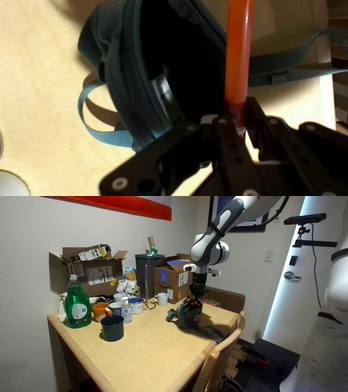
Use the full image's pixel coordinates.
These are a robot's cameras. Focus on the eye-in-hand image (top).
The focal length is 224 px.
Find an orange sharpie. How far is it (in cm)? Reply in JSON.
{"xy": [239, 49], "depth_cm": 14.5}
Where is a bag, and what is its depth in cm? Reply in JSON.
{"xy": [125, 68], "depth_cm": 17.5}
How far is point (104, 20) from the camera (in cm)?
18.5
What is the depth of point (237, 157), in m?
0.090
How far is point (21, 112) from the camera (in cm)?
34.3
